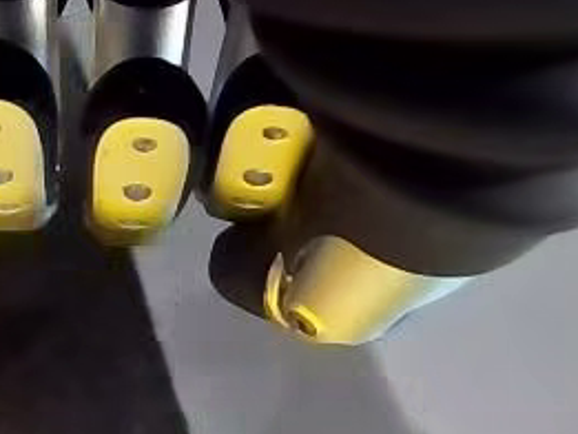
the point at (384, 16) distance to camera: 59 millimetres
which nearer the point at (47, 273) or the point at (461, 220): The point at (461, 220)
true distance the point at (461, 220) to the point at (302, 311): 36 millimetres
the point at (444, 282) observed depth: 92 millimetres
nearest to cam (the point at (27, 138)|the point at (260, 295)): The point at (27, 138)
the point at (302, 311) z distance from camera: 106 millimetres
